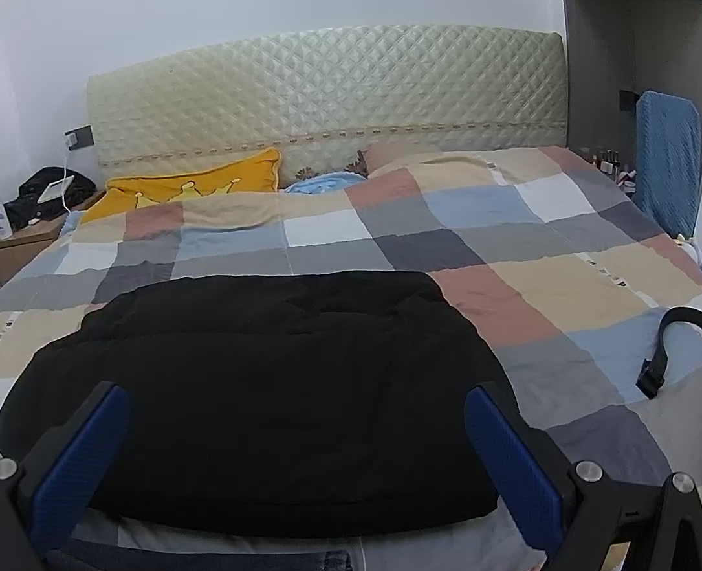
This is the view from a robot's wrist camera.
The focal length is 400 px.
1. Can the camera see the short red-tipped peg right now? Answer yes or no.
no
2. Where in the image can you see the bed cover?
x=559, y=310
